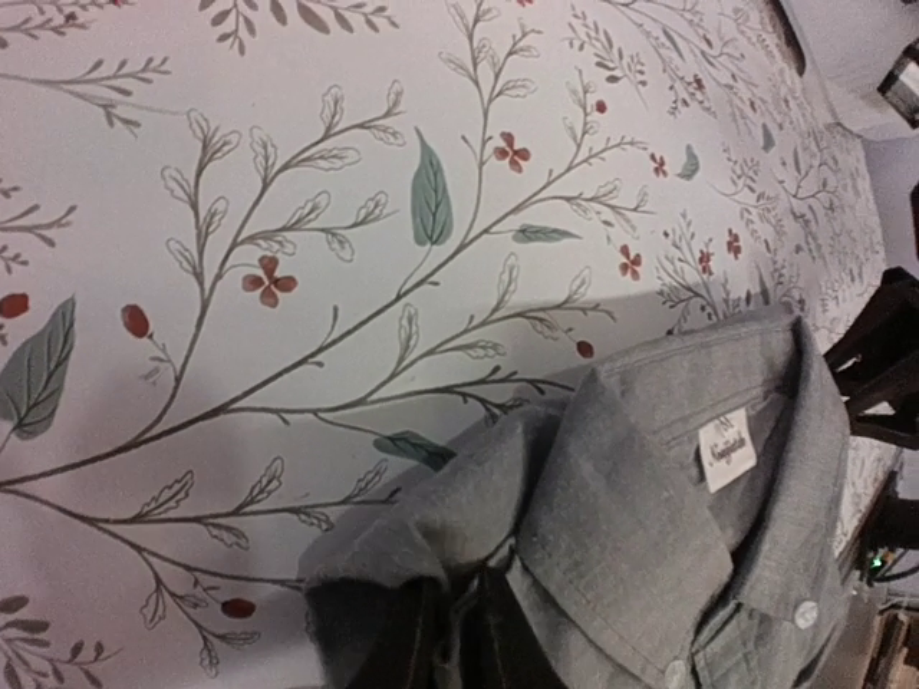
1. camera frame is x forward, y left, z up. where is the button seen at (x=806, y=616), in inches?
(5.4, -5.5, -4.3)
